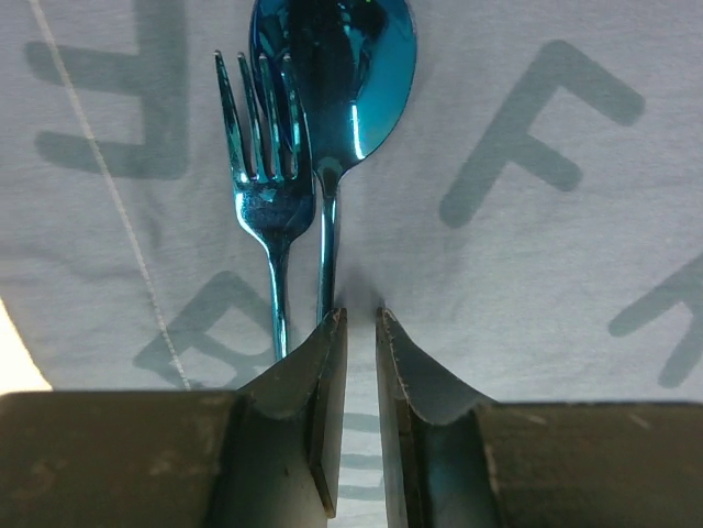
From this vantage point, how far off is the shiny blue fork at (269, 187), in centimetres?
12.5 centimetres

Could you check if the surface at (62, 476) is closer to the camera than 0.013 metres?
no

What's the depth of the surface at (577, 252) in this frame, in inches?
5.5 inches

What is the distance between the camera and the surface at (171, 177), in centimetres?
12.3 centimetres

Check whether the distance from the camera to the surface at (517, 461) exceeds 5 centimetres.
no

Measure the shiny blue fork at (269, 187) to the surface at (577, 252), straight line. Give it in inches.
4.0 inches

